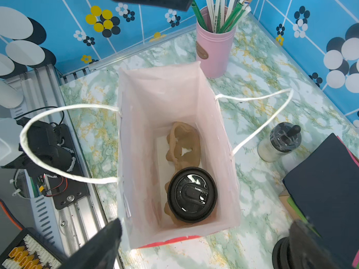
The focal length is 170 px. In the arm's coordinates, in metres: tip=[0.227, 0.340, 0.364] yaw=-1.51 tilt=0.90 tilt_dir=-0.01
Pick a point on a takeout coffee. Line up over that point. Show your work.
Takeout coffee: pixel (192, 195)
Going straight down, the gripper lands at: (190, 218)
Offset right in the picture ~ 0.003 m
Offset up in the picture ~ 0.035 m
Picture right, in the arm's axes = (cos(yaw), sin(yaw)) = (cos(-1.51), sin(-1.51)) = (0.061, -0.998)
Picture up, in the arm's axes = (-sin(yaw), cos(yaw)) = (0.998, 0.061)
Move = offset right * picture right + offset up * picture up = 0.003 * (0.061, -0.998) + 0.035 * (0.998, 0.061) = (0.035, -0.001) m
New position = tip + move = (0.227, 0.340) + (0.035, -0.001) = (0.262, 0.339) m
Distance to move = sqrt(0.035**2 + (-0.001)**2) = 0.035 m
Lined up to begin with (within 0.02 m)? 0.035 >= 0.02, so no
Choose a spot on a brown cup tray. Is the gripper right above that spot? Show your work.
Brown cup tray: pixel (184, 142)
Going straight down, the gripper lands at: (190, 218)
Offset right in the picture ~ -0.016 m
Offset up in the picture ~ 0.169 m
Picture right, in the arm's axes = (cos(yaw), sin(yaw)) = (cos(-1.51), sin(-1.51)) = (0.061, -0.998)
Picture up, in the arm's axes = (-sin(yaw), cos(yaw)) = (0.998, 0.061)
Move = offset right * picture right + offset up * picture up = -0.016 * (0.061, -0.998) + 0.169 * (0.998, 0.061) = (0.168, 0.026) m
New position = tip + move = (0.227, 0.340) + (0.168, 0.026) = (0.395, 0.366) m
Distance to move = sqrt(0.168**2 + 0.026**2) = 0.170 m
Lined up (within 0.02 m)? 0.170 >= 0.02, so no
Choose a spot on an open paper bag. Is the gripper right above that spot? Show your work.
Open paper bag: pixel (157, 100)
Going straight down, the gripper lands at: (190, 218)
Offset right in the picture ~ -0.066 m
Offset up in the picture ~ 0.181 m
Picture right, in the arm's axes = (cos(yaw), sin(yaw)) = (cos(-1.51), sin(-1.51)) = (0.061, -0.998)
Picture up, in the arm's axes = (-sin(yaw), cos(yaw)) = (0.998, 0.061)
Move = offset right * picture right + offset up * picture up = -0.066 * (0.061, -0.998) + 0.181 * (0.998, 0.061) = (0.177, 0.077) m
New position = tip + move = (0.227, 0.340) + (0.177, 0.077) = (0.404, 0.417) m
Distance to move = sqrt(0.177**2 + 0.077**2) = 0.193 m
Lined up (within 0.02 m)? 0.193 >= 0.02, so no
